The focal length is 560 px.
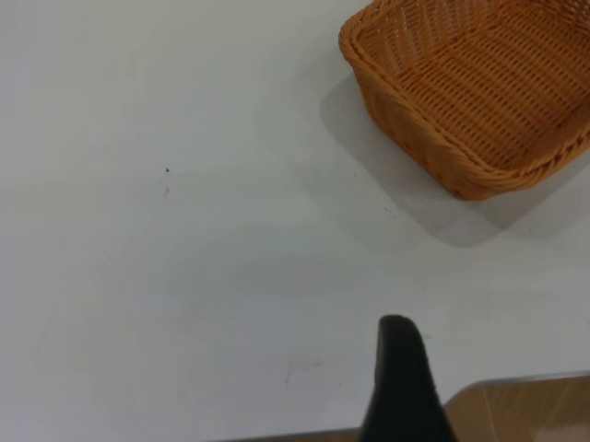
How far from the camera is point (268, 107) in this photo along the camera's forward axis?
1.738ft

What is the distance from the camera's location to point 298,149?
0.508m

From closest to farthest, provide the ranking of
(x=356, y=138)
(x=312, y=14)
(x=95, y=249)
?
(x=95, y=249) < (x=356, y=138) < (x=312, y=14)

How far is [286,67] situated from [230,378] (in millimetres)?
303

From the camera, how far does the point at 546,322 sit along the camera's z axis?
43.6 centimetres

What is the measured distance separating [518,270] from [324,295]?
15.7 centimetres

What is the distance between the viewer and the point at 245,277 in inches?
17.72

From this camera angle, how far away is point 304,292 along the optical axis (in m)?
0.445

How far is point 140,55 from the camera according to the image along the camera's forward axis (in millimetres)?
557

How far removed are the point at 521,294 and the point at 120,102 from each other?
390 millimetres

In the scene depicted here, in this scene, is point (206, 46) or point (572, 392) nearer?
point (572, 392)

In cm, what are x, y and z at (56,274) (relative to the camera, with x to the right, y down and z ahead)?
(-19.3, 3.7, 45.0)

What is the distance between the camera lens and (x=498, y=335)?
1.413 ft

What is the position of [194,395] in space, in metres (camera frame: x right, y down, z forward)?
(-0.077, 0.121, 0.409)

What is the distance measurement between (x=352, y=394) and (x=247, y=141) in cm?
43.5

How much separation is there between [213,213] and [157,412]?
0.163 m

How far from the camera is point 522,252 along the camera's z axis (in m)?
0.462

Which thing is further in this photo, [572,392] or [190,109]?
[190,109]

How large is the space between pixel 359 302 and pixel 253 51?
0.279m

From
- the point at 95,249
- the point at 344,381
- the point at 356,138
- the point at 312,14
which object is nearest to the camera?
the point at 344,381

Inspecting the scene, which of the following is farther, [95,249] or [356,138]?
[356,138]

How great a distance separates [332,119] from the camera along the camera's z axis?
20.63 inches

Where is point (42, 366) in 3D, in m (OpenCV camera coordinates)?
(-0.189, 0.102, 0.417)
